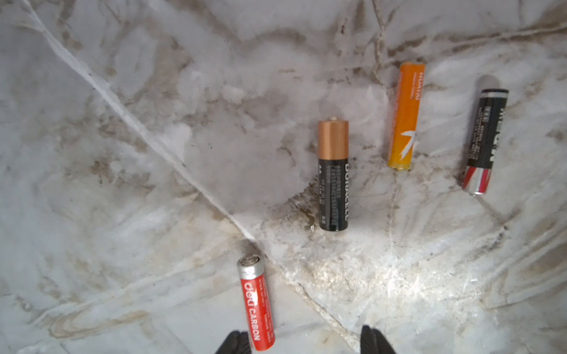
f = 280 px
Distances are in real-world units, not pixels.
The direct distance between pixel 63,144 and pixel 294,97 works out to 13.0 cm.
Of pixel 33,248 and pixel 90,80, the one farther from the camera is pixel 33,248.
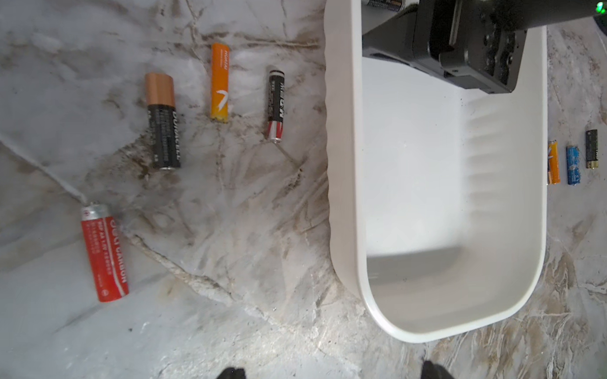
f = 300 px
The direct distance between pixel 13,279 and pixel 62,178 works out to 5.1 cm.
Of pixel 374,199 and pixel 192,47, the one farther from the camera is pixel 374,199.
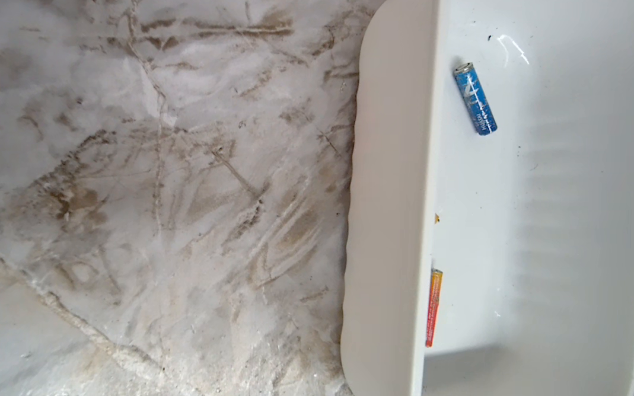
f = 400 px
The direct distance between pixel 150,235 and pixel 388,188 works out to 11.1 cm.
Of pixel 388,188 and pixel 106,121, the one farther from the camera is pixel 388,188.
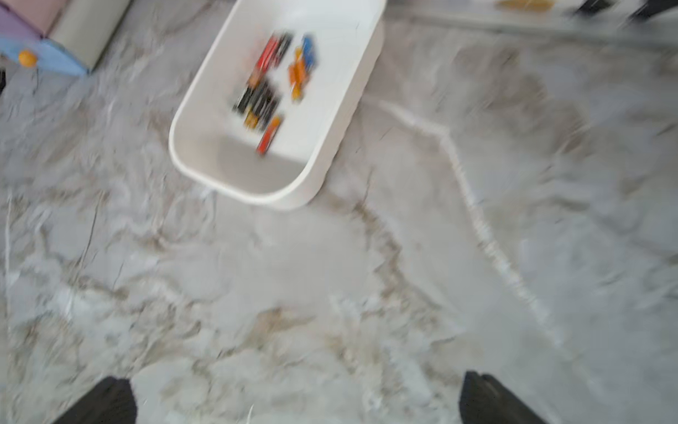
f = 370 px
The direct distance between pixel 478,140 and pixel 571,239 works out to 10.3 cm.
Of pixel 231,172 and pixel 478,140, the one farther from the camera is pixel 231,172.
